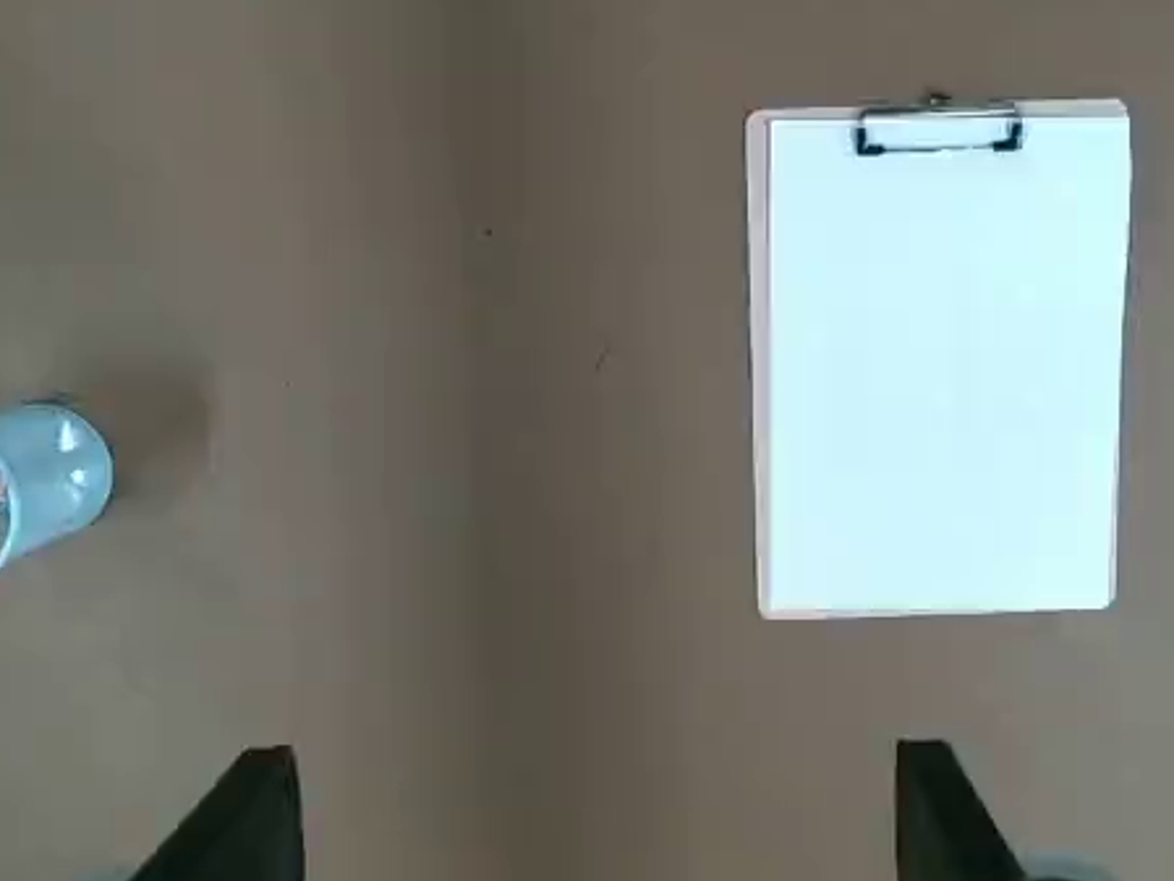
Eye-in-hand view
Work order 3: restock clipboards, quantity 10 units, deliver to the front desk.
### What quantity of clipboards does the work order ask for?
The work order asks for 10 units.

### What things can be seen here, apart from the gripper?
A clipboard with paper and a cup-like object

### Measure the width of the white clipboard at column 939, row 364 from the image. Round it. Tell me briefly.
Around 22 cm, I'd say.

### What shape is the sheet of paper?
Rectangular

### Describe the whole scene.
The view looks down on a plain brownish-grey surface with a clipboard holding blank paper on the right. A light blue, cup-like object is partly cut off at the left edge. Two dark gripper fingers show at the bottom.

